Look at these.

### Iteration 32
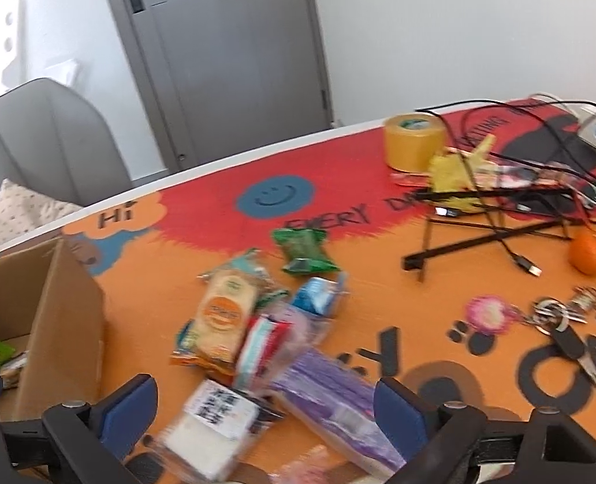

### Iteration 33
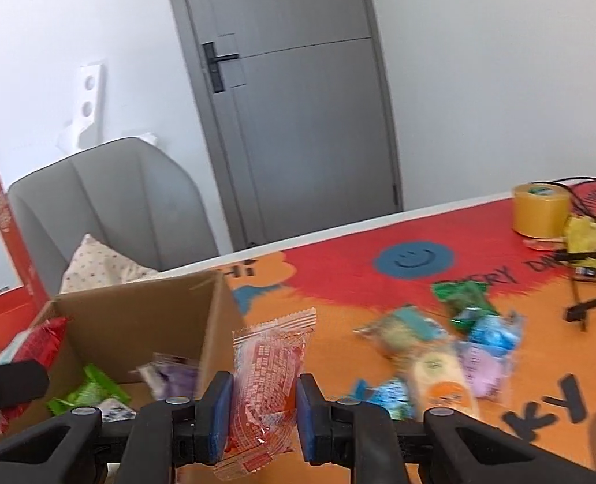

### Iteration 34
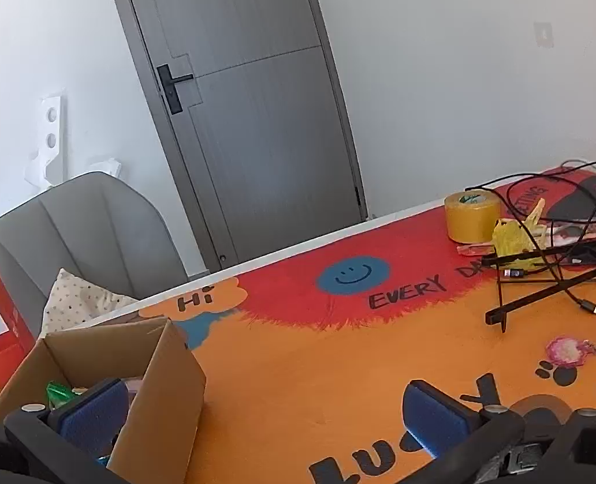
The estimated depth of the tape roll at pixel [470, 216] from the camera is 0.54 m.
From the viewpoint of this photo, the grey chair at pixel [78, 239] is 0.98 m away.
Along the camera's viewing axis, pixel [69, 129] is 1.74 m out.
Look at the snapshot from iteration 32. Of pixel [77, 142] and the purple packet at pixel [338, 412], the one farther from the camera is pixel [77, 142].
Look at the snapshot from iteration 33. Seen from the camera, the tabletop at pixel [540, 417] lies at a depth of 0.25 m.
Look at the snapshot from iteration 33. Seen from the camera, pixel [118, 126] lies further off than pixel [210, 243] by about 0.77 m.
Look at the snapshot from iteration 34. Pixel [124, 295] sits 1.02 m from the camera.
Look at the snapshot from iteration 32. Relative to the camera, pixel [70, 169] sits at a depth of 0.95 m.
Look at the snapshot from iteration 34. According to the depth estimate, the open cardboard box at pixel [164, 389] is 0.31 m from the camera.
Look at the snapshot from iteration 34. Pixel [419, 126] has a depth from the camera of 1.42 m.
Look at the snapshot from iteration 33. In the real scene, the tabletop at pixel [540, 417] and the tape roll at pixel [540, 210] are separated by 0.30 m, point to point.
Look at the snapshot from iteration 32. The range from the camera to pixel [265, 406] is 0.28 m.
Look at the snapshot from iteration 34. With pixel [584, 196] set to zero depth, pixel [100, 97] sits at 1.14 m.
